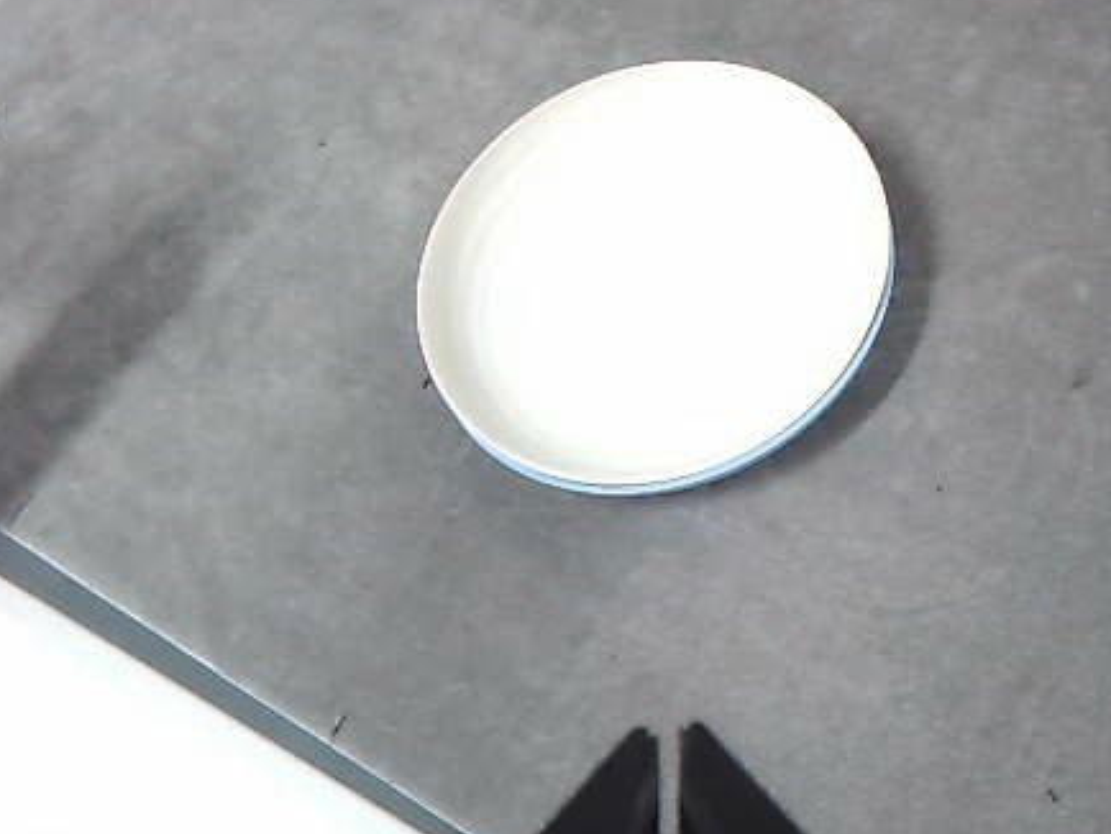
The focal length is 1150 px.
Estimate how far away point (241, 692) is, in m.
0.480
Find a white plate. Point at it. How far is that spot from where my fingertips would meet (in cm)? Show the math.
Where the fingertips would meet: at (672, 764), depth ≈ 12.3 cm
White plate: at (656, 267), depth ≈ 50.5 cm
Forward = object depth - fingertip depth = 50.5 - 12.3 = 38.2 cm
Right of the fingertips ≈ -0.4 cm
Down from the fingertips ≈ -12.6 cm
Total distance = √(forward² + right² + down²) = √(38.2² + (-0.4)² + (-12.6)²) = 40.2 cm
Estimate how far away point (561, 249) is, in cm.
52.3
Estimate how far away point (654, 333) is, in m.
0.490
